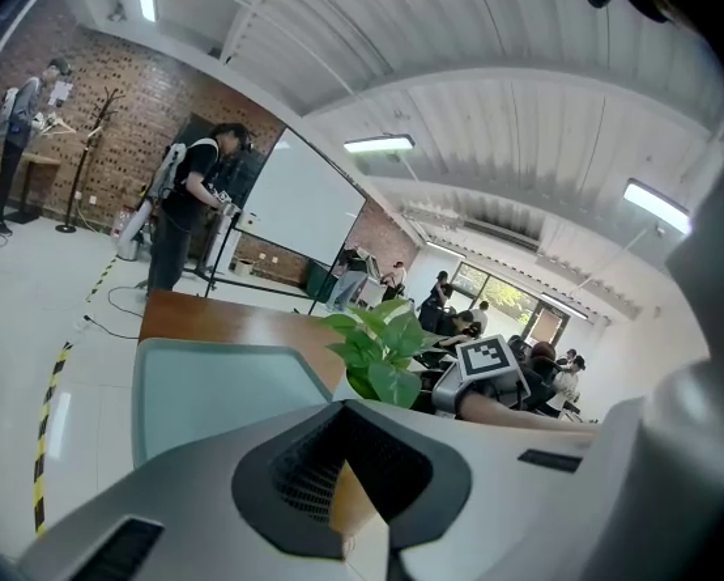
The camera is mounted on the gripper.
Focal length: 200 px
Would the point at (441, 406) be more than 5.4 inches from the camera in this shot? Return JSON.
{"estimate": true}

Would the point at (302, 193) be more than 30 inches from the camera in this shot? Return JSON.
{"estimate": true}

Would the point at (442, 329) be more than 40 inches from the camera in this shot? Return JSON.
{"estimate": true}

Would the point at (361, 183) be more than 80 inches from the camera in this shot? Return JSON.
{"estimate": true}

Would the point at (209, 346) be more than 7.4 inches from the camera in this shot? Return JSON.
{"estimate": true}

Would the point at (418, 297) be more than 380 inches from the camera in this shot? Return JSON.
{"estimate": false}

